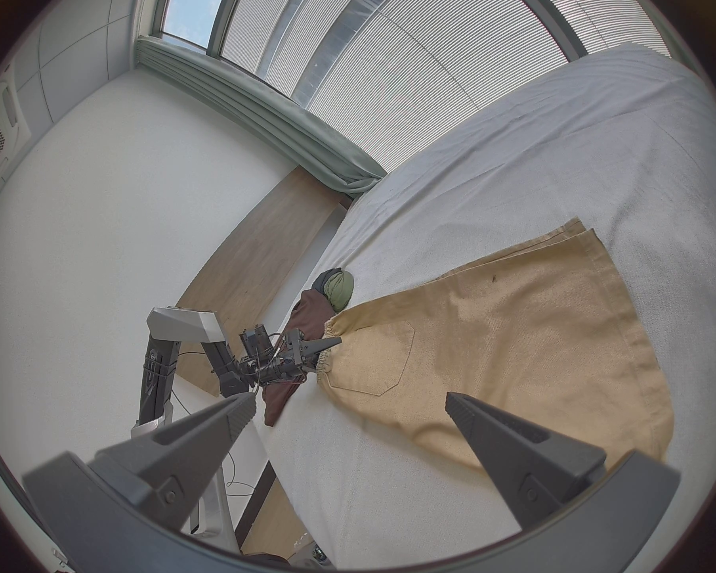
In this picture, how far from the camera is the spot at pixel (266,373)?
35.8 cm
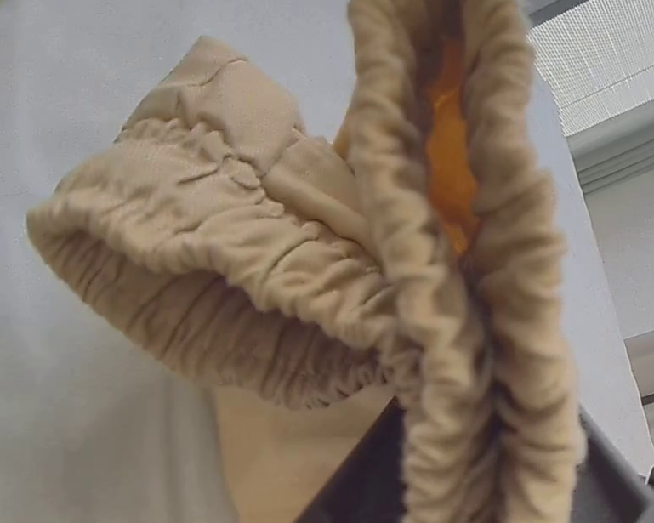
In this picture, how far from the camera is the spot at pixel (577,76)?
141.1 cm
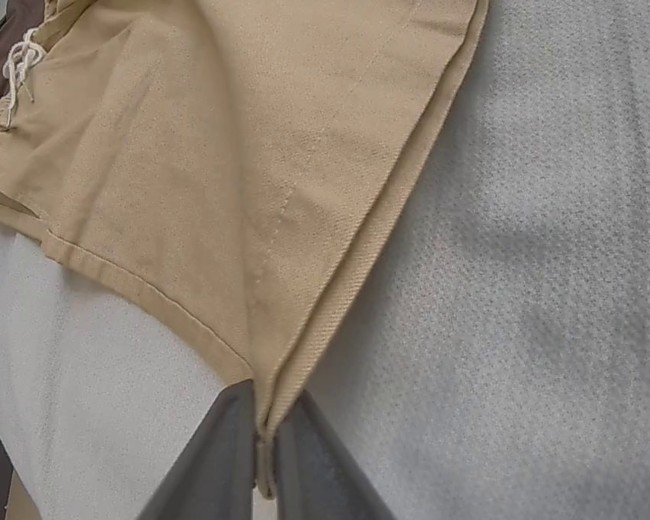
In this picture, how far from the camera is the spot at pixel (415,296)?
10.6 cm
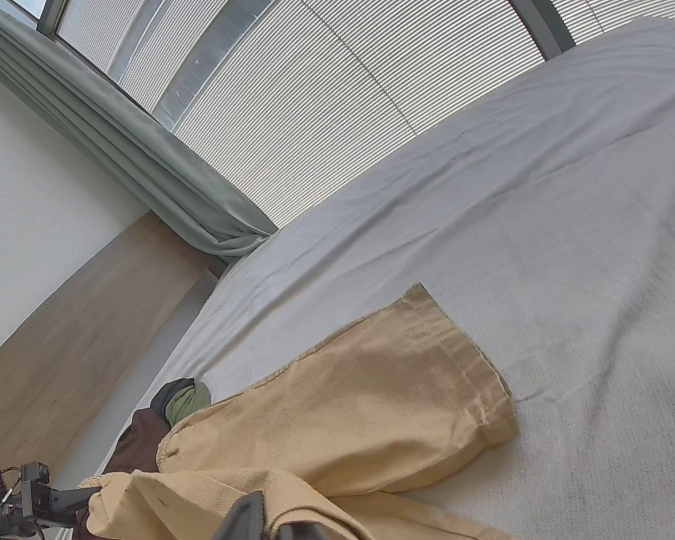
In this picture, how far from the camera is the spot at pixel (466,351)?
25.0 cm
